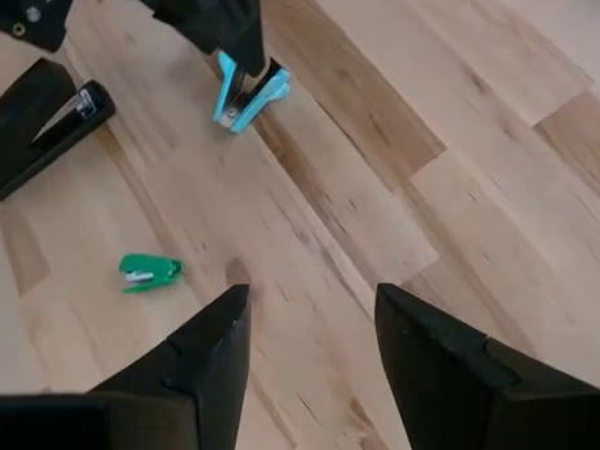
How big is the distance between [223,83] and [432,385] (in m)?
0.257

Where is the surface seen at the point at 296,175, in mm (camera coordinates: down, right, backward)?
(-33, -3, -284)

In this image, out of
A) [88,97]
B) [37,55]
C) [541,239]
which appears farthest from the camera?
[37,55]

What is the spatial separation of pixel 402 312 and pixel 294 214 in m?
0.194

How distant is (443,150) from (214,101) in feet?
0.526

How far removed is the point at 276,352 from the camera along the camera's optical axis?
0.867 feet

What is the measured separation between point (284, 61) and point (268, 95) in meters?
0.036

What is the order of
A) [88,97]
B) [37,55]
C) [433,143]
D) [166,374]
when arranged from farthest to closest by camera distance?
[37,55] > [88,97] > [433,143] > [166,374]

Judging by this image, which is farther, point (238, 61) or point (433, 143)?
point (433, 143)

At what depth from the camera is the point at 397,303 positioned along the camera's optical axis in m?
0.093

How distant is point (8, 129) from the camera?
0.939 feet

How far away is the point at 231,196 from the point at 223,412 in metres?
0.223

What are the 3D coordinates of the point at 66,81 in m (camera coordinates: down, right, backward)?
(-0.098, -0.160, -0.283)

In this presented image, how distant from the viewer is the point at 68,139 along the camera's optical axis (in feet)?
1.039

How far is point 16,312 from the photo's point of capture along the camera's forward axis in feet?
1.005

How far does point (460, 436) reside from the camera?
0.069 metres

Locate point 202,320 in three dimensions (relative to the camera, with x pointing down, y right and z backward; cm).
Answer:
(1.9, -1.9, -8.2)

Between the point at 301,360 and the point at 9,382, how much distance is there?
0.713ft

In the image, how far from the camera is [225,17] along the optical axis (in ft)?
0.725

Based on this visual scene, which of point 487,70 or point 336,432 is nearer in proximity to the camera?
point 336,432

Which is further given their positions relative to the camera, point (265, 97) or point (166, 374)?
point (265, 97)

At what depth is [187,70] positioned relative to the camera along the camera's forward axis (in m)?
0.317

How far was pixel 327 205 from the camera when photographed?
0.276 m
